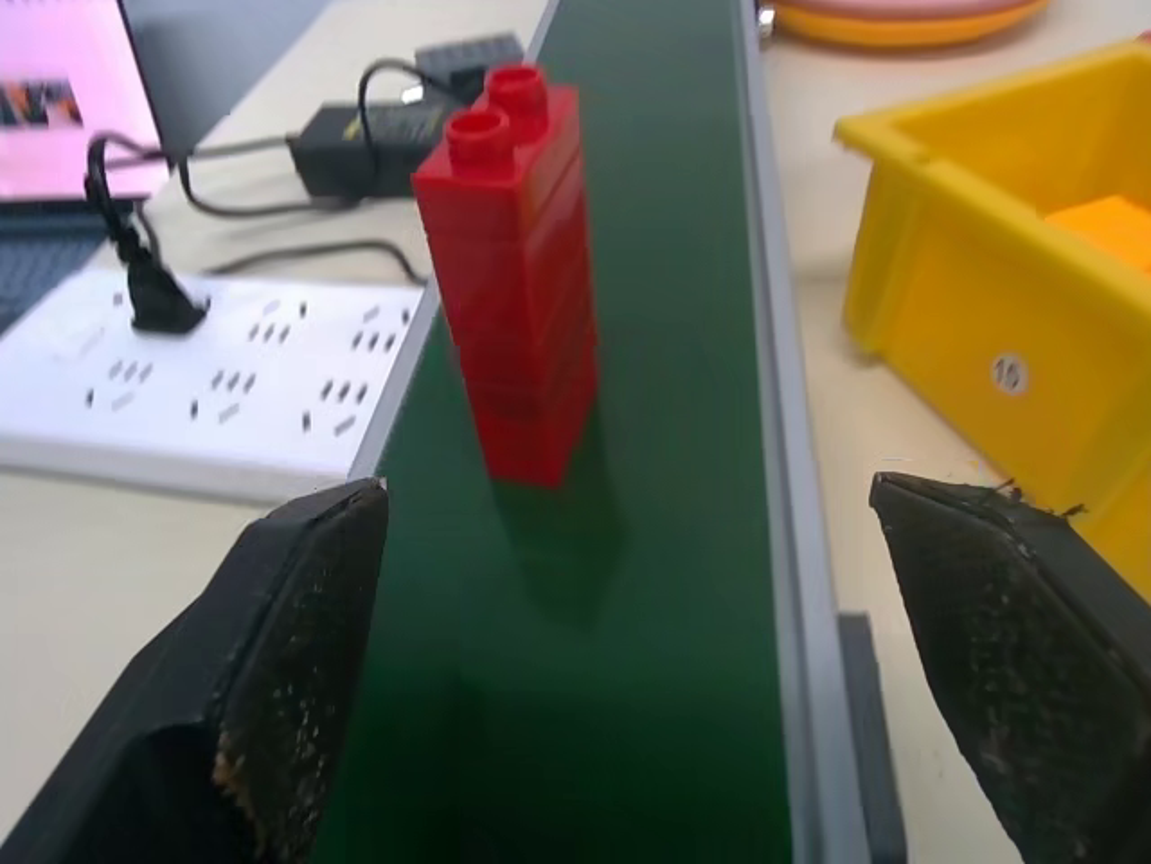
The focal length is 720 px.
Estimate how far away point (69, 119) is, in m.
0.75
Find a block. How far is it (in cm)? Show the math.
Location: (513, 299)
Edges: (491, 72), (522, 481)
Span in the image = √((522 - 491)² + (481 - 72)²) = 410 px
Actual span ≈ 7.5 cm
Distance from the camera = focal length · actual span / span in the image = 720 · 7.5 / 410 = 13.2 cm
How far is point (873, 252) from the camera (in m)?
0.25
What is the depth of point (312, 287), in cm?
30.3
